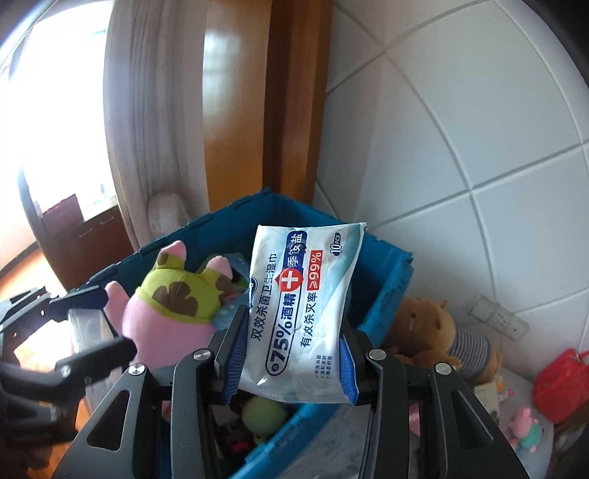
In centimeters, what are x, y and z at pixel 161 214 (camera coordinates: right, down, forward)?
(-69.8, -20.3, 107.9)

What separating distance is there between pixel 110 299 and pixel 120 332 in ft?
0.169

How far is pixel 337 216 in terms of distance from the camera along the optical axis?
0.727 meters

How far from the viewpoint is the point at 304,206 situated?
1.806 ft

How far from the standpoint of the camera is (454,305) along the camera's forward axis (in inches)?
22.65

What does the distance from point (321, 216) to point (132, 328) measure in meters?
0.447

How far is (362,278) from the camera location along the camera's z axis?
1.701 ft

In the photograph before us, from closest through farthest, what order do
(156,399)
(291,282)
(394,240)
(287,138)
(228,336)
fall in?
(156,399), (228,336), (291,282), (287,138), (394,240)

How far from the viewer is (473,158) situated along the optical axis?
1.245ft

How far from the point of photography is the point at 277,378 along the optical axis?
100 millimetres

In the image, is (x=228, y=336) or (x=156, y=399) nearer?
(x=156, y=399)

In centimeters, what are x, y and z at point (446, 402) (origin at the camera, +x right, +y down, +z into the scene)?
(5.0, 4.9, 4.8)

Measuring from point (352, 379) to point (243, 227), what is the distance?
515 mm

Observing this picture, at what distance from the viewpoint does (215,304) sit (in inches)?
11.67

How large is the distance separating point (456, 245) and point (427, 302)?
0.595 feet

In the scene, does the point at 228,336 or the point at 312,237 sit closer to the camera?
the point at 228,336

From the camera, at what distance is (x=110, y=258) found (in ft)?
3.746

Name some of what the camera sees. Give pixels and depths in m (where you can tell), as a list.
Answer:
- brown bear (427,327): 0.462 m
- red basket (563,383)
- white wipes packet (302,294): 0.115 m
